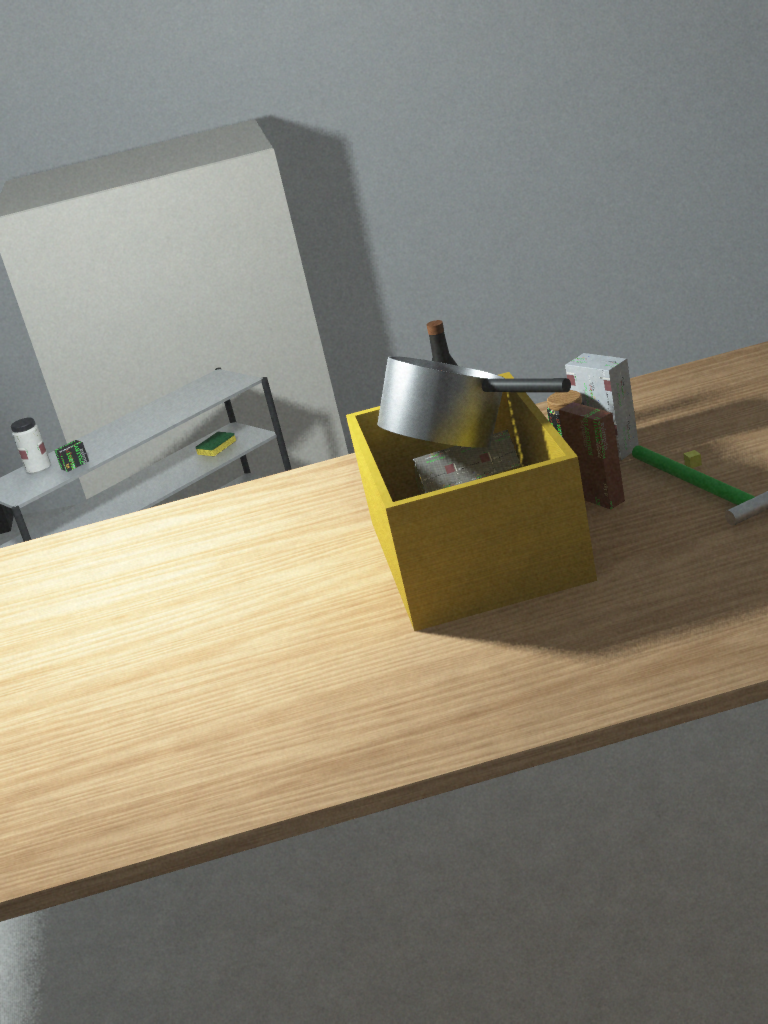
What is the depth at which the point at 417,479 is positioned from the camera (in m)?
2.30

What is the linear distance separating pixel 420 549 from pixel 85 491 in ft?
7.53

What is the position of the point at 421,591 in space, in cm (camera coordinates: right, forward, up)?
(5.8, 202.2, -12.3)

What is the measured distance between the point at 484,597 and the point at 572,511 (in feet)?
0.63

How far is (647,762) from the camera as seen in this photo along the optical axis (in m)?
3.11

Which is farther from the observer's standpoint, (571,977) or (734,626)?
(571,977)

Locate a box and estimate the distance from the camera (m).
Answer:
(594,452), 2.232 m

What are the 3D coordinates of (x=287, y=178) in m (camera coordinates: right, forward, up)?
(-0.337, 4.587, 1.166)

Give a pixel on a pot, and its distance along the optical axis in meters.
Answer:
(449, 400), 2.106 meters

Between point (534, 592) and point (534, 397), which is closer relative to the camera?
point (534, 592)

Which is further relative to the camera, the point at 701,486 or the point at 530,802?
the point at 530,802

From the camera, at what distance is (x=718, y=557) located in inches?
80.93

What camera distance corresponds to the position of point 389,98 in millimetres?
4458

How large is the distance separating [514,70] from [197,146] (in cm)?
114.4

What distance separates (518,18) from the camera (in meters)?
4.33

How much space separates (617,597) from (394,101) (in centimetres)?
290.4

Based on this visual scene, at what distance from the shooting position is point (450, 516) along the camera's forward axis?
1977mm

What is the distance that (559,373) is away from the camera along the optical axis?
16.083 ft

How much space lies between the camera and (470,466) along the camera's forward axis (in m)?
2.24
